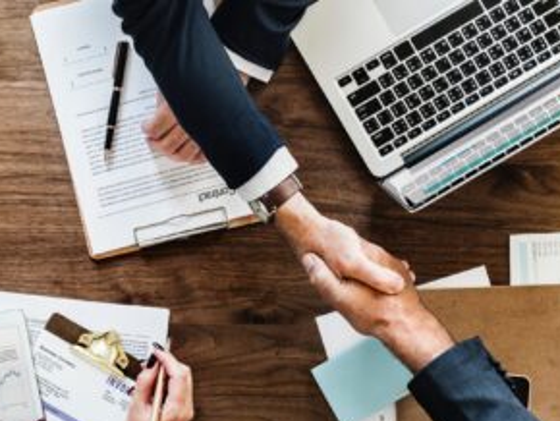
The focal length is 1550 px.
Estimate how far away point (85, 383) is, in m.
1.84
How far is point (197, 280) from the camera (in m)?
1.84
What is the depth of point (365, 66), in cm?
178.9
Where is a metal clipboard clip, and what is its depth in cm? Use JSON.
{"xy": [182, 226], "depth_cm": 182.9}
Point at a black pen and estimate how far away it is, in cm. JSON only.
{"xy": [116, 93], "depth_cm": 182.6}
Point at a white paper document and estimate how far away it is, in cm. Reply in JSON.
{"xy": [91, 317], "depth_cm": 183.9}
